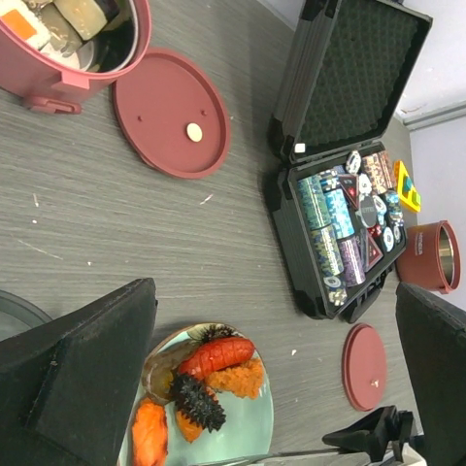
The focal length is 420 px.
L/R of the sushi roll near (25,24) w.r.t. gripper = left
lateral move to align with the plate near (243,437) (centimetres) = left by 4
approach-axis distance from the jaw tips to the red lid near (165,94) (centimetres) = 33
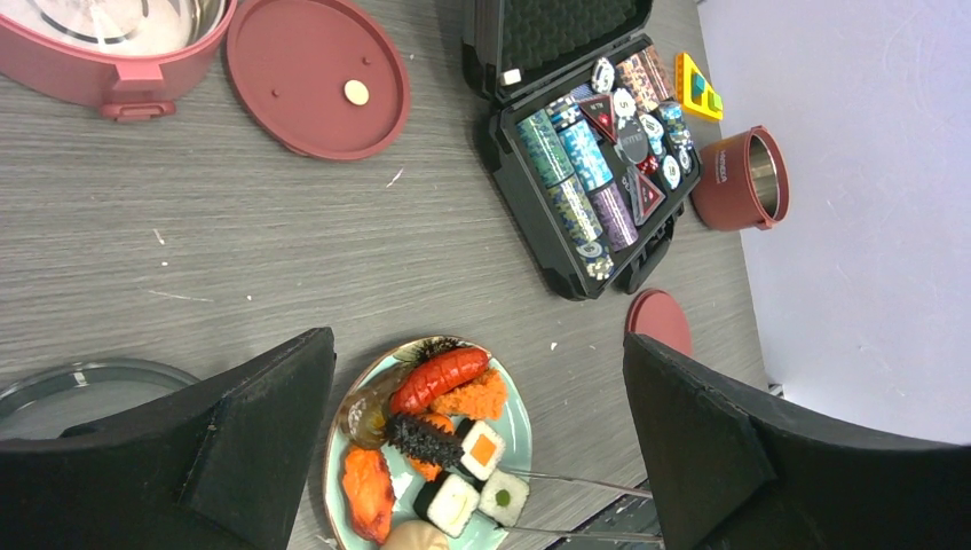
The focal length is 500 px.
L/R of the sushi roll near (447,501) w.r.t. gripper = left
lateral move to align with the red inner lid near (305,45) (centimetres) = left by 14
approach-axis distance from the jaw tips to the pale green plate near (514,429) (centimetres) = 11
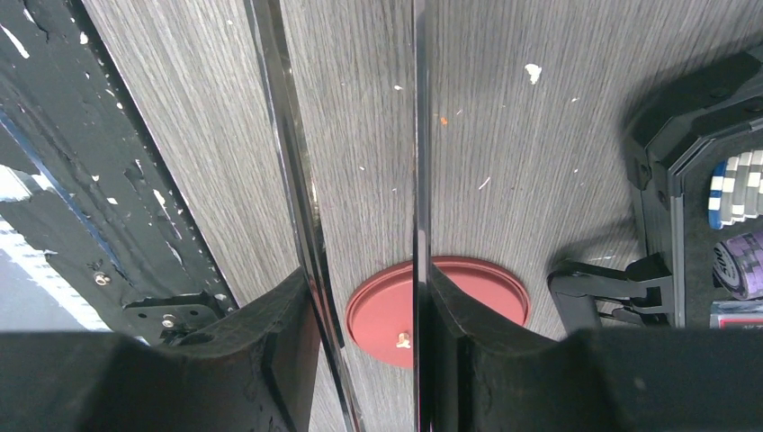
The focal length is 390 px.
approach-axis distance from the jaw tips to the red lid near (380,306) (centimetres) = 5
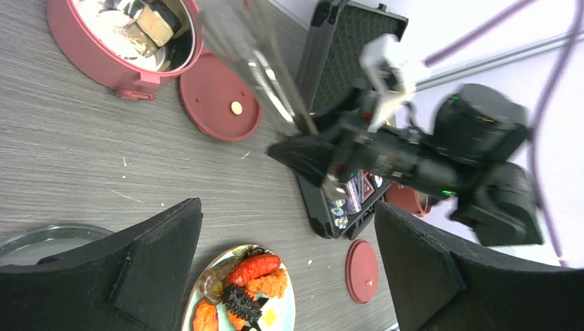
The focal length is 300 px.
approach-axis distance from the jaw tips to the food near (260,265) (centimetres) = 8
